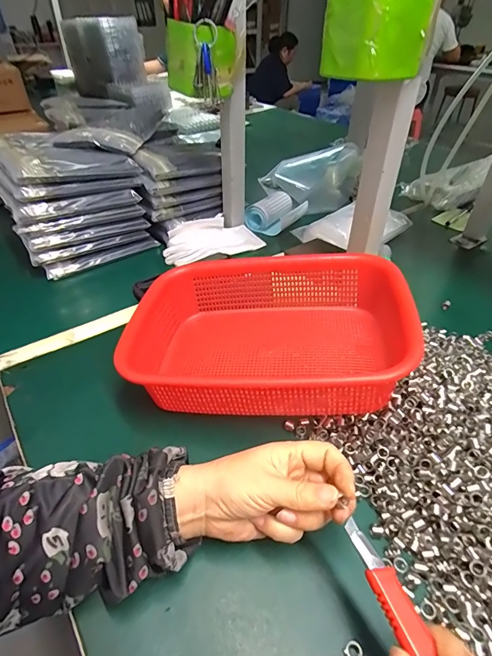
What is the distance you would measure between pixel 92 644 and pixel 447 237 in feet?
2.584

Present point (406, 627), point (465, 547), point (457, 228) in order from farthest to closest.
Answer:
point (457, 228) → point (465, 547) → point (406, 627)

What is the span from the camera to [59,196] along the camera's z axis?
58.1 centimetres

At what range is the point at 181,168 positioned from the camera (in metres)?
0.661

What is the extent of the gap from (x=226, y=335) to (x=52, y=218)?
1.094 ft

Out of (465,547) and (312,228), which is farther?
(312,228)

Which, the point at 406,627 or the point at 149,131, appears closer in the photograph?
the point at 406,627

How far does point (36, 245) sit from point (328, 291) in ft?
1.448

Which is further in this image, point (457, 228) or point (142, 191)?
point (457, 228)

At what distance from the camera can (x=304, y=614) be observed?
0.891 ft

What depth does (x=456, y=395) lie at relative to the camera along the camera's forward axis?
14.52 inches

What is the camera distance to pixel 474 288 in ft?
2.251

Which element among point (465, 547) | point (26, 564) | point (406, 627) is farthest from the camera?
point (465, 547)

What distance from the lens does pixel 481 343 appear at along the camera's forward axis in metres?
0.486

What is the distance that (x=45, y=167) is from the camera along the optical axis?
55.4cm

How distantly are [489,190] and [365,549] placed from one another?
25.82 inches

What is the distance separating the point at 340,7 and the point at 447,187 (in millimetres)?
613

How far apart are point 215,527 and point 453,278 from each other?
626 mm

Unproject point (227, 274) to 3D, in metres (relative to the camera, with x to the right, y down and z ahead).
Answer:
(-0.024, -0.069, 0.494)

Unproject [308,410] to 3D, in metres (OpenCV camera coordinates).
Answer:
(0.058, 0.077, 0.360)

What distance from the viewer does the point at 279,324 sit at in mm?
495

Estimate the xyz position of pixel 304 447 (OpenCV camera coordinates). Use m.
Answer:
(0.045, 0.091, 0.292)

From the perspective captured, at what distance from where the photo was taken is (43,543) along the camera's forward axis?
256 mm
